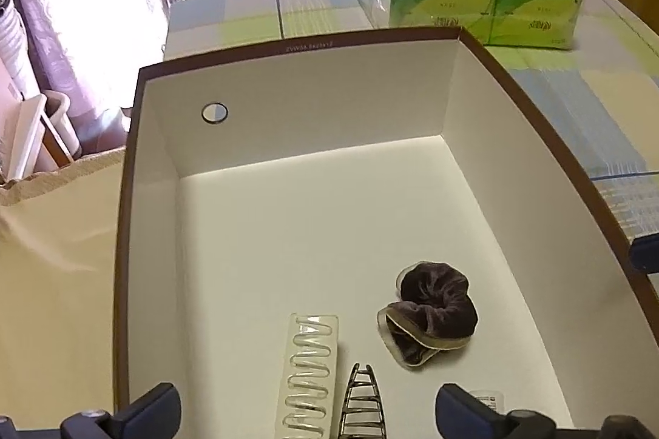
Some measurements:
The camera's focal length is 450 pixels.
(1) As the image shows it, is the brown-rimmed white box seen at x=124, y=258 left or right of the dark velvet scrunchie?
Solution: left
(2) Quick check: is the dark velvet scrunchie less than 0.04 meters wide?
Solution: no
